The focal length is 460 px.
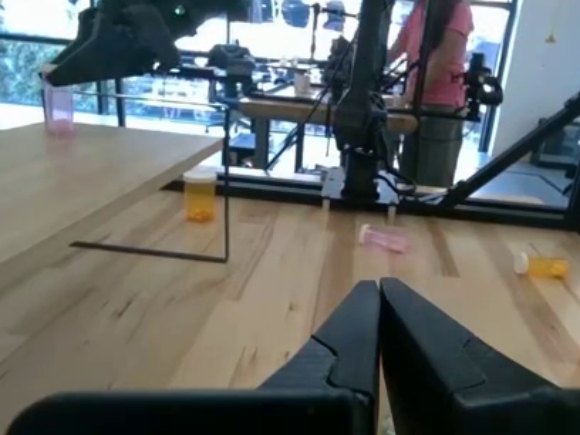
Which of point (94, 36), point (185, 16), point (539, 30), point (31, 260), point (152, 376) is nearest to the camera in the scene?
point (31, 260)

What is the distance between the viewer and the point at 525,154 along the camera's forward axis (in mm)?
681

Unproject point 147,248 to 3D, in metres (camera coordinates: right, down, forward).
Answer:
(-0.171, 0.037, 0.576)

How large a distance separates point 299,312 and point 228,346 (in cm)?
8.3

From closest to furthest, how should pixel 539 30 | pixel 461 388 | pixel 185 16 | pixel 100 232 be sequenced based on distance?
1. pixel 461 388
2. pixel 185 16
3. pixel 100 232
4. pixel 539 30

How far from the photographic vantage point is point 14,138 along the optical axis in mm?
427

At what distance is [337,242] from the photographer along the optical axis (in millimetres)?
620

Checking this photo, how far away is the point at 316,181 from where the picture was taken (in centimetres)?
82.2

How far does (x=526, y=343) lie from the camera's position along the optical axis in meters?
0.417

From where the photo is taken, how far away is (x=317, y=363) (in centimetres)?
6.5

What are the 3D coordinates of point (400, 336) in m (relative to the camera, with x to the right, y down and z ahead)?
(0.020, 0.021, 0.080)

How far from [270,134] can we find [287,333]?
1748 millimetres

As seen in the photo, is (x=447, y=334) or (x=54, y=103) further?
(x=54, y=103)

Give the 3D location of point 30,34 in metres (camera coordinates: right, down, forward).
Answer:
(-2.122, -1.503, 3.986)

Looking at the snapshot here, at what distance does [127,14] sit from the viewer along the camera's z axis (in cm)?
41.5

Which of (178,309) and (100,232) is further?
(100,232)

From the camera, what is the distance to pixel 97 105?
173.98 inches

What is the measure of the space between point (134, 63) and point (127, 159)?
109mm

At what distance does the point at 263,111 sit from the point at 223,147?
1561mm

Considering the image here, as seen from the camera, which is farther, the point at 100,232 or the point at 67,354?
the point at 100,232

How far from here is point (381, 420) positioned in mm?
325

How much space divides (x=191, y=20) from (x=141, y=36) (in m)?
0.070

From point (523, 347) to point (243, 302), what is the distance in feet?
0.895
